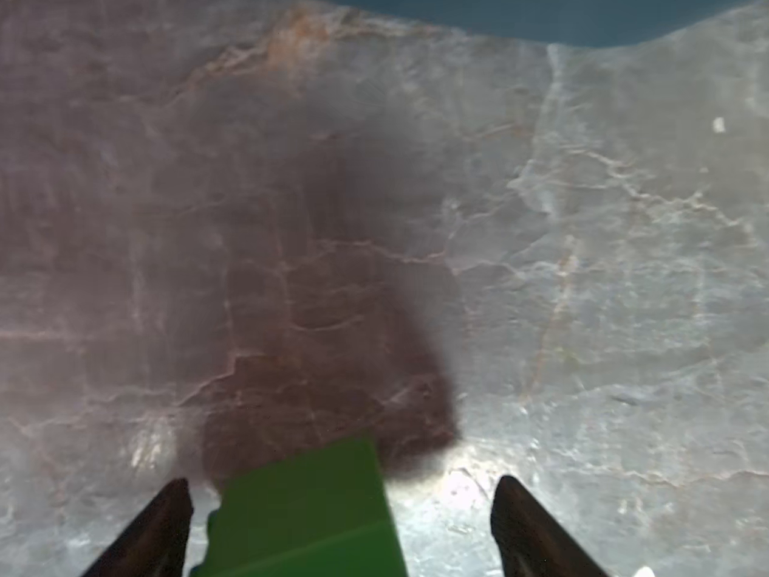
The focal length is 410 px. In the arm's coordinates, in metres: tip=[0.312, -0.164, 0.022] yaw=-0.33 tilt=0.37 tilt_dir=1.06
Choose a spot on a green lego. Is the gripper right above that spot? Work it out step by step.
Green lego: pixel (305, 543)
Going straight down, the gripper lands at: (338, 504)
Offset right in the image ≈ -0.007 m
Offset up in the image ≈ 0.006 m (measured parallel to the ground, though from here the point appears below the landing spot)
Image right, in the arm's axes = (cos(yaw), sin(yaw)) = (cos(-0.33), sin(-0.33)) = (0.946, -0.324)
Image up, in the arm's axes = (-sin(yaw), cos(yaw)) = (0.324, 0.946)
Move = offset right × image right + offset up × image up = -0.007 × (0.946, -0.324) + 0.006 × (0.324, 0.946) = (-0.005, 0.008) m
Target = tip + move = (0.312, -0.164) + (-0.005, 0.008) = (0.307, -0.156) m
Length of the move = √((-0.005)² + 0.008²) = 0.009 m
Lined up (within 0.02 m)? 0.009 < 0.02, so yes
